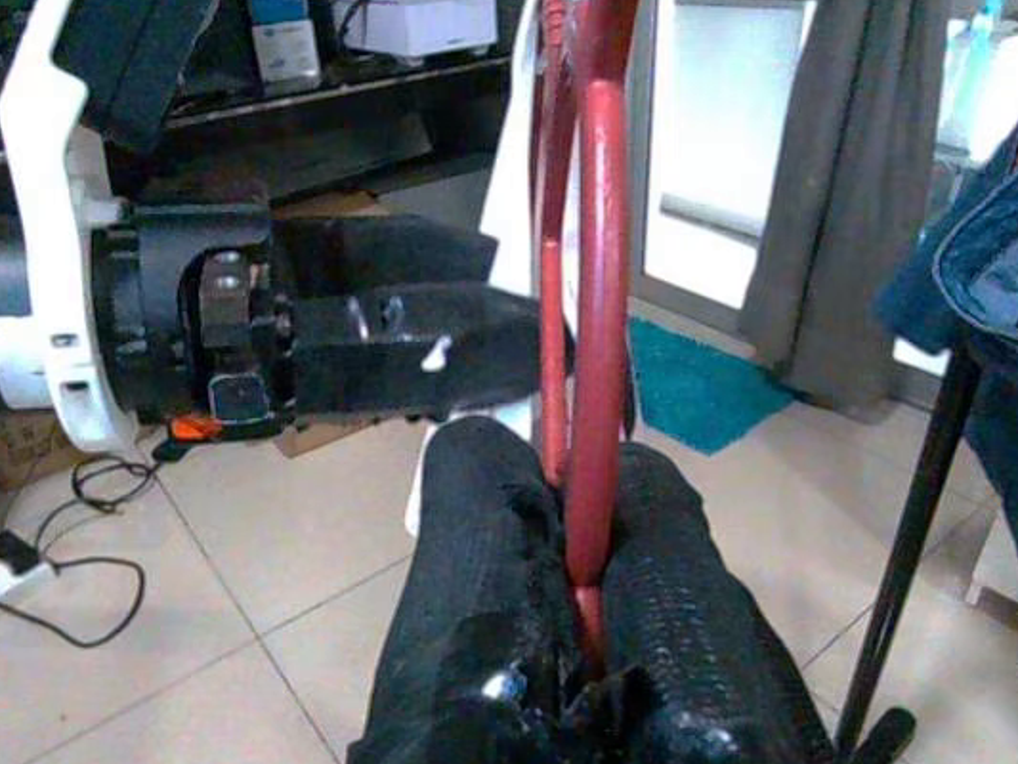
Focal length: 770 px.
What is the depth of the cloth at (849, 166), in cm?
112.7
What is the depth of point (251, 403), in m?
0.175
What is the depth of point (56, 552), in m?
1.292
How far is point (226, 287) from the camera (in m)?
0.165
